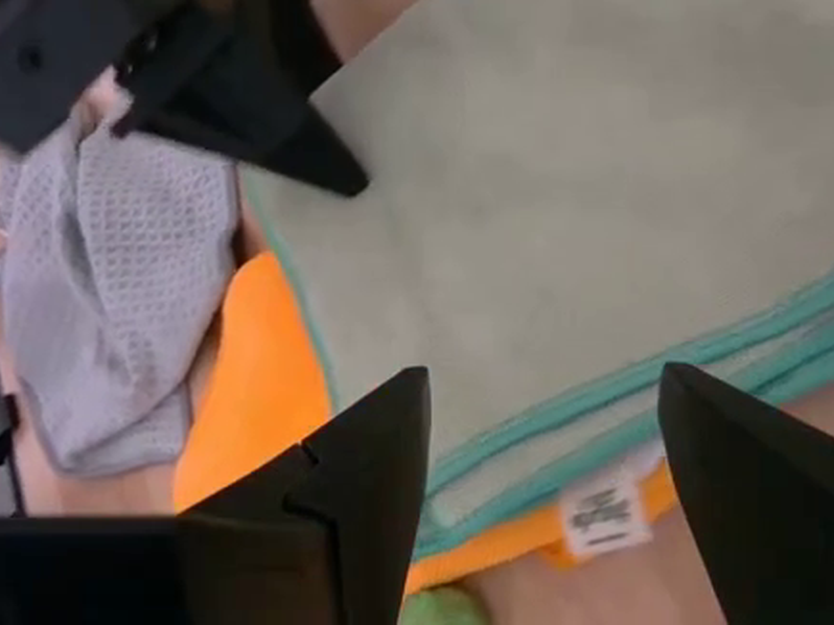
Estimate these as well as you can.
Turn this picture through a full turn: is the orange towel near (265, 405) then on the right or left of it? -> Left
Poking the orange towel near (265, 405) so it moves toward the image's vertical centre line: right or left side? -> Left
